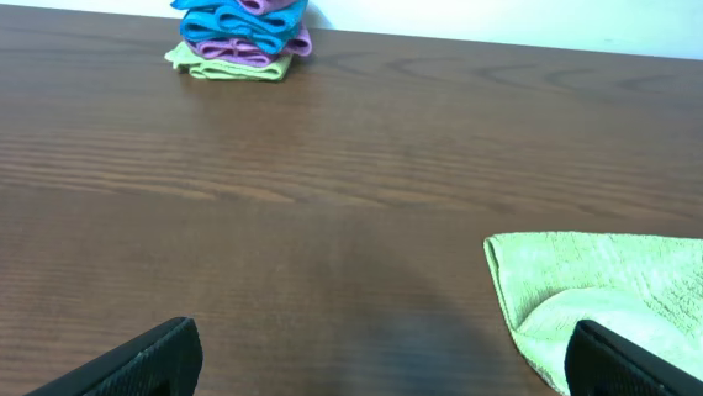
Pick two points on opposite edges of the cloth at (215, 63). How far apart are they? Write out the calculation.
Actual span ≈ 13.8 cm
Opposite edges: (164, 57), (285, 72)
Span in pixels = sqrt((285 - 164)^2 + (72 - 57)^2) = 122 px
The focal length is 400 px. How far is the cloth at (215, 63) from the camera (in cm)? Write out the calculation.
Distance = focal length * actual span / span in pixels = 400 * 13.8 / 122 = 45.2 cm
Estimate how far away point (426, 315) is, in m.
0.257
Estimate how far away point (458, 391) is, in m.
0.224
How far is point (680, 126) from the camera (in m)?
0.460
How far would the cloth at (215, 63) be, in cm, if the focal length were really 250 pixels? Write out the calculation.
Distance = focal length * actual span / span in pixels = 250 * 13.8 / 122 = 28.3 cm
